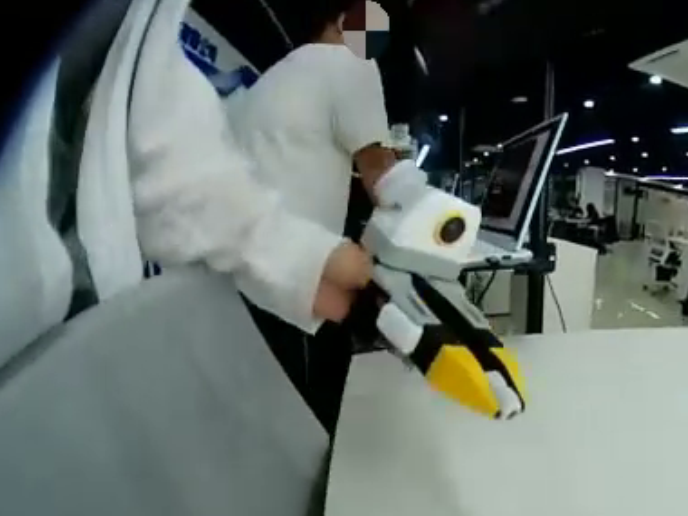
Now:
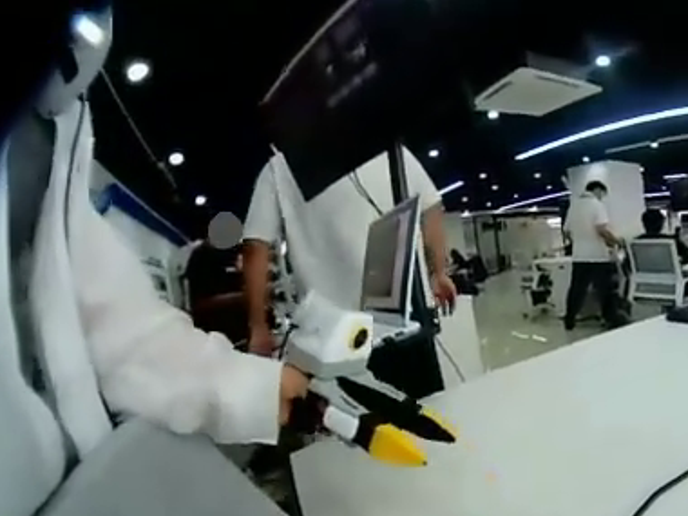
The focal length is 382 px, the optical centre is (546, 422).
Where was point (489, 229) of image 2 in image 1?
[630, 194]
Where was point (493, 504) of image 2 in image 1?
[553, 482]
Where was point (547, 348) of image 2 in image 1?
[661, 324]
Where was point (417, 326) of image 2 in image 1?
[528, 256]
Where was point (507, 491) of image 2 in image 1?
[574, 473]
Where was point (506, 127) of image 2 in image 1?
[668, 96]
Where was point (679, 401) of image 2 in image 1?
out of view
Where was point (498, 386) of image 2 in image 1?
[601, 348]
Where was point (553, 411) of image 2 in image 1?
[653, 395]
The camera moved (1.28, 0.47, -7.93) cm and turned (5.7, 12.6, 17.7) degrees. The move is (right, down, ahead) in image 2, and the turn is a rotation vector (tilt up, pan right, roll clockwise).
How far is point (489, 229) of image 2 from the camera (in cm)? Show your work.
In image 1: (630, 194)
Lens distortion: too large to triangulate
Estimated depth ≈ 538.0 cm
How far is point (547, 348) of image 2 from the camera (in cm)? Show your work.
In image 1: (661, 324)
Lens distortion: too large to triangulate
Estimated depth ≈ 346.4 cm
